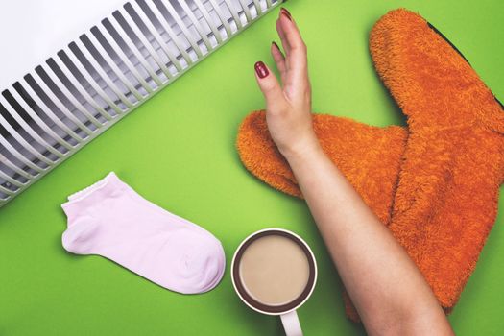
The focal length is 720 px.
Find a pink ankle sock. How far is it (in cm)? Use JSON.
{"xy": [142, 237], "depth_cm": 74.4}
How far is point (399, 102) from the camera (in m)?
0.766
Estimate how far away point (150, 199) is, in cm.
75.3
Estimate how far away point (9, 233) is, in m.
0.738
